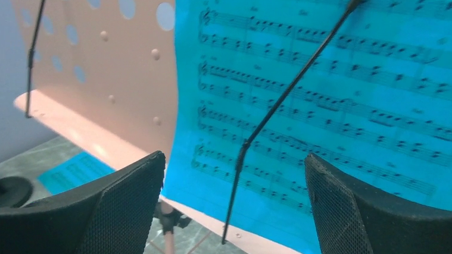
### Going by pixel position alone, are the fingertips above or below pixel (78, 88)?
In the camera image, the fingertips are below pixel (78, 88).

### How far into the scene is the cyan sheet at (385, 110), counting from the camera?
Roughly 5.8 inches from the viewpoint.

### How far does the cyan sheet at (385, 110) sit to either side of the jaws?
3.4 inches right.

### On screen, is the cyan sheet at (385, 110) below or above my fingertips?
The cyan sheet at (385, 110) appears above the fingertips in the picture.

